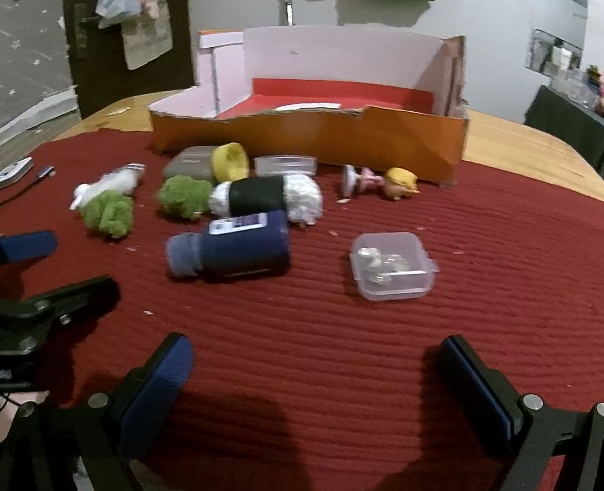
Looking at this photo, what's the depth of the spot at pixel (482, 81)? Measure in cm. Relative to the camera, the spot at pixel (482, 81) sits at a depth of 97.7 centimeters.
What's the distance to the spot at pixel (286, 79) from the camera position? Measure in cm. The distance between the camera and the spot at pixel (286, 79) comes out to 33.9 centimeters.
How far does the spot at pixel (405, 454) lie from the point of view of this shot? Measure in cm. In camera coordinates, the spot at pixel (405, 454) has a depth of 7.2 centimeters.
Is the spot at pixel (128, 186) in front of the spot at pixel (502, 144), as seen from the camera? yes
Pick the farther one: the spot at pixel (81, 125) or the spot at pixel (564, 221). Ranking the spot at pixel (81, 125) and the spot at pixel (564, 221) by depth, the farther comes out as the spot at pixel (81, 125).
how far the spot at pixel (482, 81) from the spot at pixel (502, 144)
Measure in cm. Measured in 3D, the distance from the spot at pixel (482, 81) to the spot at pixel (502, 144) is 106.6 centimeters.
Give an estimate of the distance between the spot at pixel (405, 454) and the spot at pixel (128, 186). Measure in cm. Taking depth into account, the spot at pixel (405, 454) and the spot at pixel (128, 186) are 20.5 centimeters apart.
